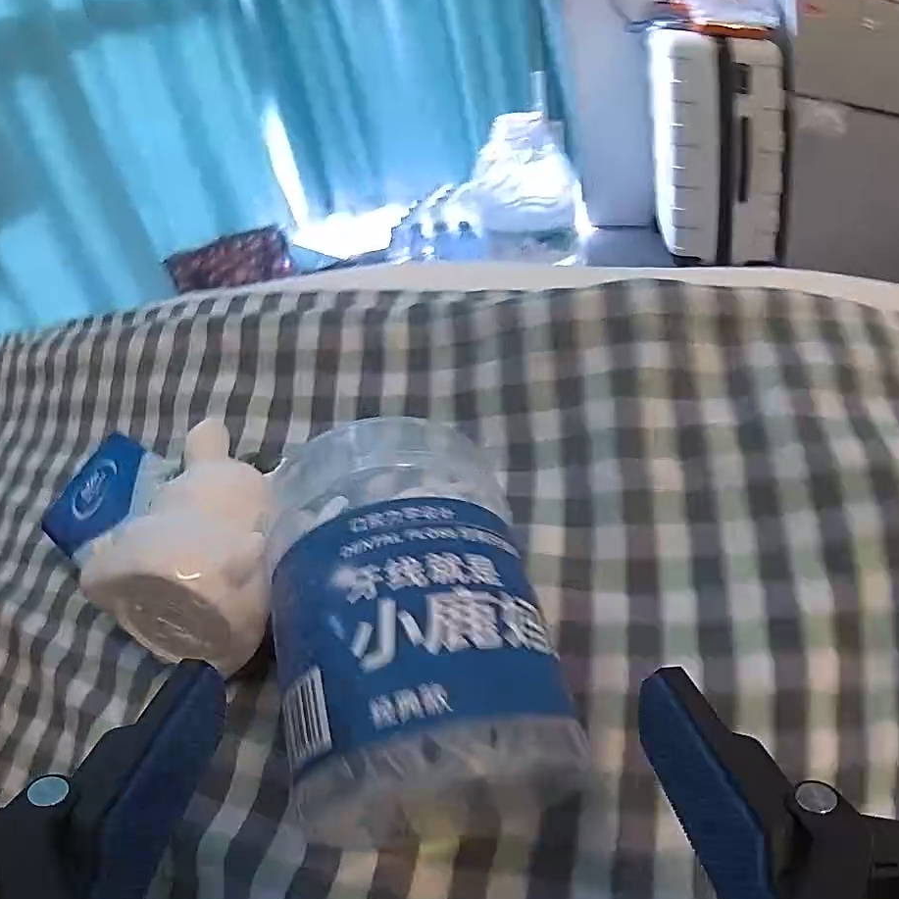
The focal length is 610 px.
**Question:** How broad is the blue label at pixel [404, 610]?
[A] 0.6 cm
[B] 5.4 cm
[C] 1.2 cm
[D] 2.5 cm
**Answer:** [B]

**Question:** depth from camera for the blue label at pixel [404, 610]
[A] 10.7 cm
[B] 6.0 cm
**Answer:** [A]

